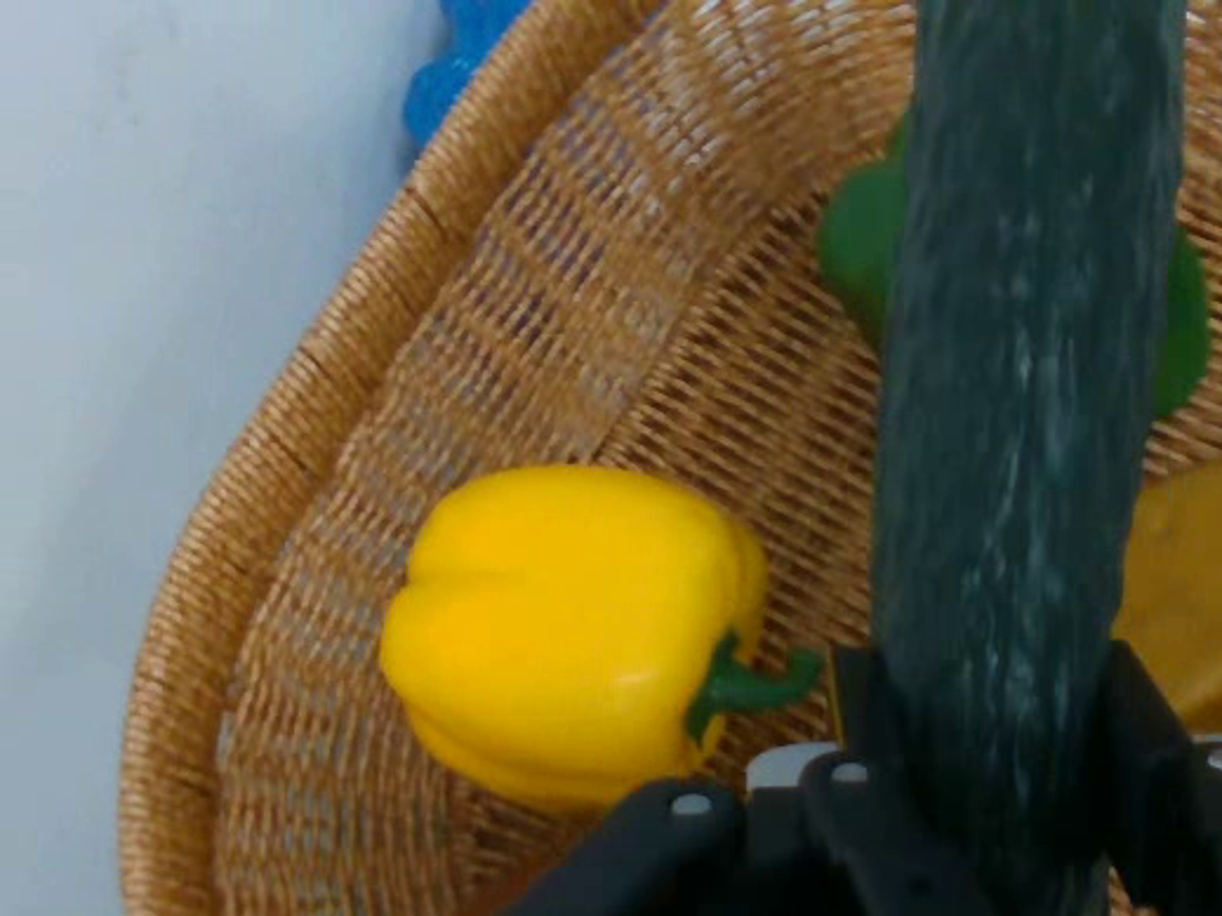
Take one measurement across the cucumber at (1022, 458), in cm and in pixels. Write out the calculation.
Physical size ~ 3.1 cm
Endpoints: (879, 444), (1141, 471)
Size in pixels = sqrt((1141 - 879)**2 + (471 - 444)**2) = 263 px
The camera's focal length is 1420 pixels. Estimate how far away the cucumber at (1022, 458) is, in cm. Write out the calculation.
Depth = focal length * physical size / size in pixels = 1420 * 3.1 / 263 = 16.7 cm
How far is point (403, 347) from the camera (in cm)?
35.1
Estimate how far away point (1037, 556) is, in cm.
16.5
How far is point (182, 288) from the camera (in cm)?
44.5
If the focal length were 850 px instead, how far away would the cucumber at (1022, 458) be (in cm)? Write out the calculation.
Depth = focal length * physical size / size in pixels = 850 * 3.1 / 263 = 10.0 cm
